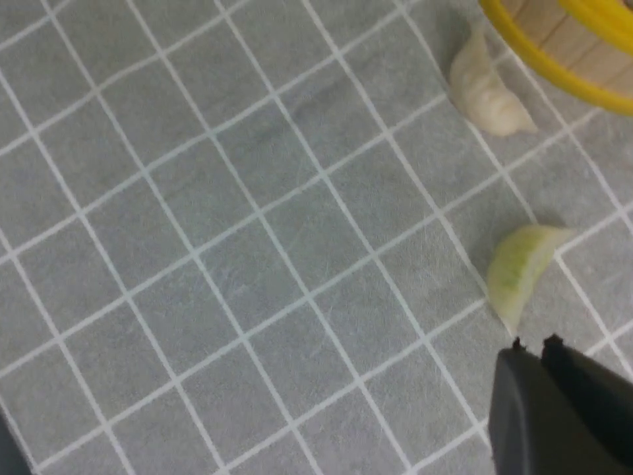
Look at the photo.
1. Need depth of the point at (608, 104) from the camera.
Approximately 0.294m.
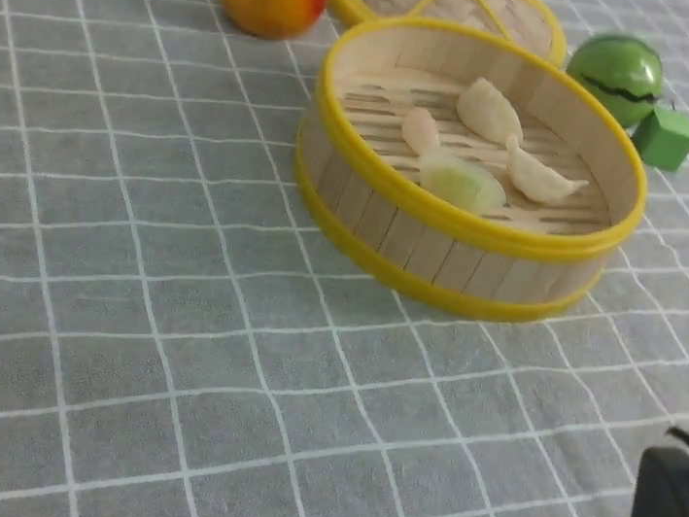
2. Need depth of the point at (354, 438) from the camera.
Approximately 0.434m.
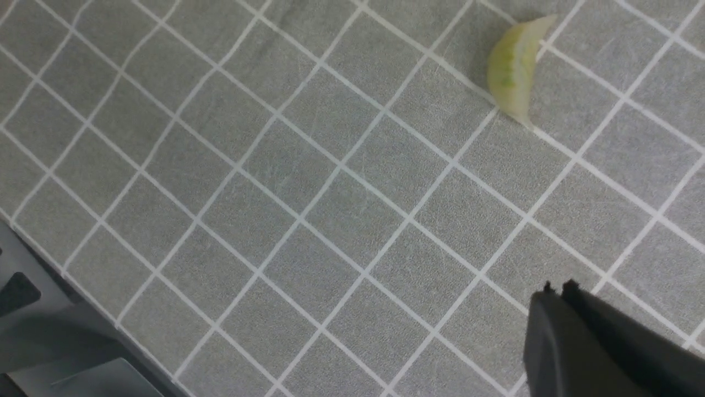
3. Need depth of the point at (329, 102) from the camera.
Approximately 0.286m.
